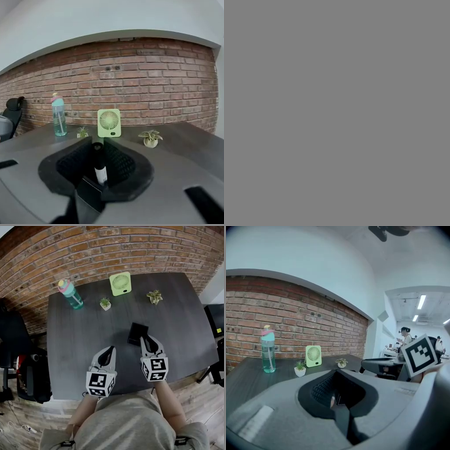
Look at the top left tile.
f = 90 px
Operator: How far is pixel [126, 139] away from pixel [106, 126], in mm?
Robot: 138 millimetres.
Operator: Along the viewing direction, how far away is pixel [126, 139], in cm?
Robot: 47.9 centimetres.
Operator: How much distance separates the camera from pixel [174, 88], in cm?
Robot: 59.6 centimetres.
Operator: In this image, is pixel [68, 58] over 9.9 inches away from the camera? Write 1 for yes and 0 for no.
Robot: 1
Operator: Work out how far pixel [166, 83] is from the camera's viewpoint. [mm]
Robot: 593 millimetres.
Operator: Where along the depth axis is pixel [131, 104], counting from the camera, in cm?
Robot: 64.0 centimetres.
